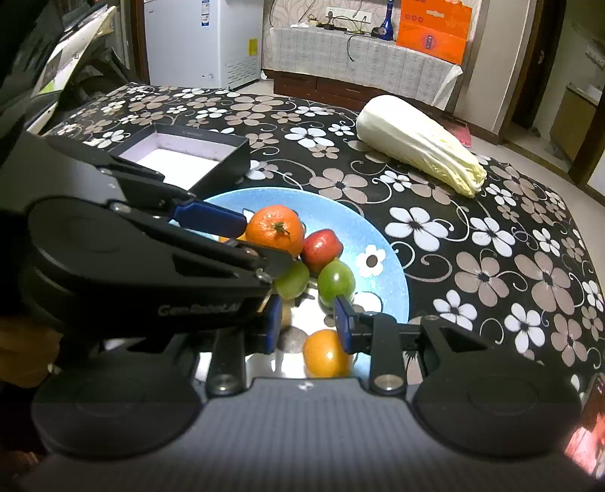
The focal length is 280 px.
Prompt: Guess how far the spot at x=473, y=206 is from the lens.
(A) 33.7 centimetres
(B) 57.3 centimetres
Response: A

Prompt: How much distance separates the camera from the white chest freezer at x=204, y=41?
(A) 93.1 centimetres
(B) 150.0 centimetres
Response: B

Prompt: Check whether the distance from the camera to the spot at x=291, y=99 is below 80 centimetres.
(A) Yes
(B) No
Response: A

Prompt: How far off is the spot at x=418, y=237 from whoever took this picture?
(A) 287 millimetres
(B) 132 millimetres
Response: A

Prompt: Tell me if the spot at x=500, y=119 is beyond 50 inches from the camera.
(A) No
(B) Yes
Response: B

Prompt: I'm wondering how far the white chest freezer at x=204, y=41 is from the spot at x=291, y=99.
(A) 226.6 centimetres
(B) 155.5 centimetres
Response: B

